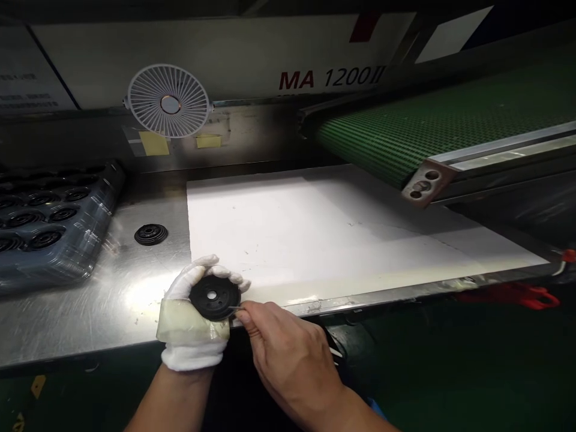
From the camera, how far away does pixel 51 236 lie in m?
0.204

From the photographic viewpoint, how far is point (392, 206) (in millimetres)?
532

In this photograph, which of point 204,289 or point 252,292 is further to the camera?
point 252,292

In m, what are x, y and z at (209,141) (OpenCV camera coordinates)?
(-0.223, -0.292, 0.508)

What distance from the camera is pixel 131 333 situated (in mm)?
194

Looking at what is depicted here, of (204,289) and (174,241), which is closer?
(204,289)

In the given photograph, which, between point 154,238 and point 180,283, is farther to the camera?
point 154,238

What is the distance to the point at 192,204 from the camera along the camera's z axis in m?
0.420

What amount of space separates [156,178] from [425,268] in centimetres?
82.7

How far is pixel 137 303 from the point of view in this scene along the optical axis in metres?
0.222

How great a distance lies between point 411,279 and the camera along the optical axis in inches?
14.57

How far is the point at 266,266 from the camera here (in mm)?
322

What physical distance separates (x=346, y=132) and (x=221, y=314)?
419 mm

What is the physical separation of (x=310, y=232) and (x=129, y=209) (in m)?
0.421

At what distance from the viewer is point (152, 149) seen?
447 mm

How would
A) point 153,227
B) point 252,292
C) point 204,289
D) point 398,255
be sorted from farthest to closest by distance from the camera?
1. point 398,255
2. point 153,227
3. point 252,292
4. point 204,289

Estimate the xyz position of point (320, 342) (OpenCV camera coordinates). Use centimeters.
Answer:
(2.9, 16.8, 21.4)

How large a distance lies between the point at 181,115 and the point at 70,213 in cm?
34.5

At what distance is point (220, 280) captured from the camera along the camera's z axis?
23.1 cm

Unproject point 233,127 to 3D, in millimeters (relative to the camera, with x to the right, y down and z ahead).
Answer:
(-148, -331, 510)

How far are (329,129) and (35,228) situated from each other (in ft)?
1.929

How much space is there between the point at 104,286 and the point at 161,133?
0.395m

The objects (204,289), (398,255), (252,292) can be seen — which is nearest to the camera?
(204,289)
